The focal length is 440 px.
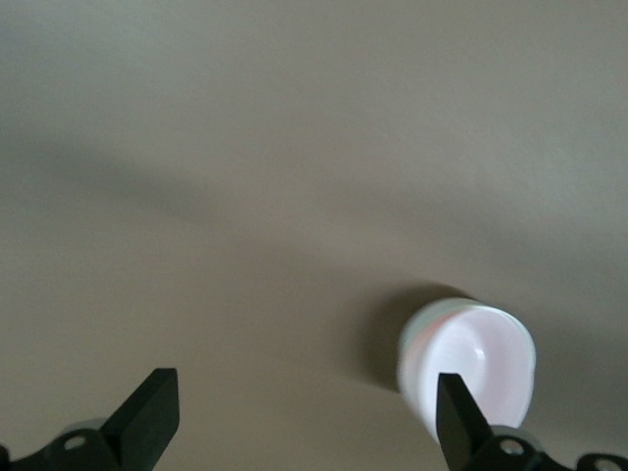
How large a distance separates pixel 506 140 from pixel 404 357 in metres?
0.211

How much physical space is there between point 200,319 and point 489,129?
1.000 ft

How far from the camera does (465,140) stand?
36.9cm

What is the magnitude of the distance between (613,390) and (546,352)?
0.089 metres

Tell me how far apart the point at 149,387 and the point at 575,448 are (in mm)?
481

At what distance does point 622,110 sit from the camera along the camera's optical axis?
36.3 centimetres

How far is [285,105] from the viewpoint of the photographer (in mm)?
357

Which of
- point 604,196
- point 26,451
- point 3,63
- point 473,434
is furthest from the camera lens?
point 26,451

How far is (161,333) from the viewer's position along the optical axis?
405mm

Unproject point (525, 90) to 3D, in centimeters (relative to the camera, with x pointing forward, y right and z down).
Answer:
(35.9, 17.8, -12.3)

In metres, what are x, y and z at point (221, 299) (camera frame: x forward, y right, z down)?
(0.399, -0.082, 0.057)

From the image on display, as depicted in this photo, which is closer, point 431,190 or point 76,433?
point 76,433

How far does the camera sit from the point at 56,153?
0.360m

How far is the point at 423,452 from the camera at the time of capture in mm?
448

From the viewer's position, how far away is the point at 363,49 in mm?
347

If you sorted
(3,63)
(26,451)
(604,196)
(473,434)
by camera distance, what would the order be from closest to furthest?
(473,434) → (3,63) → (604,196) → (26,451)

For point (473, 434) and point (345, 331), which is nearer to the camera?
point (473, 434)

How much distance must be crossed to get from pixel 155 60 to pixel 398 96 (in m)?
0.194

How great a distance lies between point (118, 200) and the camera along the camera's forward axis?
0.372 m

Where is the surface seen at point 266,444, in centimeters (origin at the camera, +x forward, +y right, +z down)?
(44.1, -4.7, 20.9)

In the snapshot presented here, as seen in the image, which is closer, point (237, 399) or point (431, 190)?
point (431, 190)

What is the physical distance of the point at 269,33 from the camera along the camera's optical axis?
0.341m

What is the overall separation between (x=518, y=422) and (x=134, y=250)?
366 millimetres
